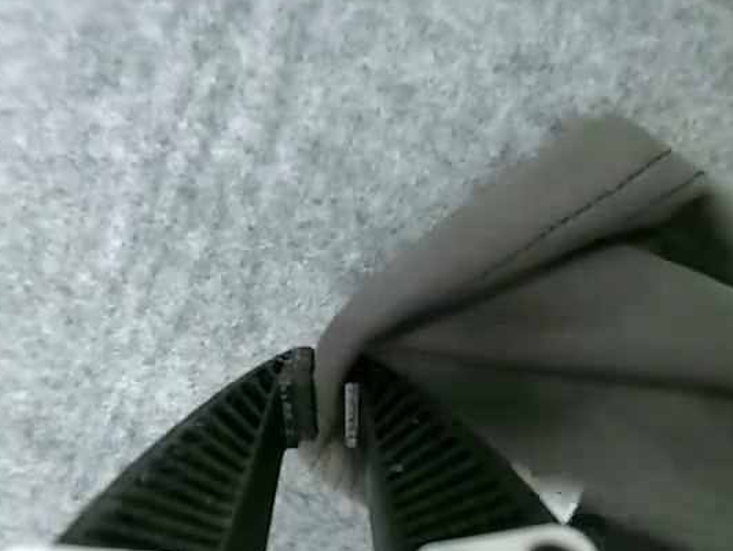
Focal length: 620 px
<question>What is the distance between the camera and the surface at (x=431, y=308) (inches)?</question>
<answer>~5.2 in</answer>
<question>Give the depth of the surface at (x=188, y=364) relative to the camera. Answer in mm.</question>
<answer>~144 mm</answer>
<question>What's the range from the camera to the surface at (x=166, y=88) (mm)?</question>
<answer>~123 mm</answer>
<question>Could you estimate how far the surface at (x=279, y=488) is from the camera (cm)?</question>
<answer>~15.6 cm</answer>
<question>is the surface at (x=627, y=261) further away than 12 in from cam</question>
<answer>no</answer>
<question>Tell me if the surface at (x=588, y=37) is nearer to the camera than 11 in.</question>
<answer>yes</answer>
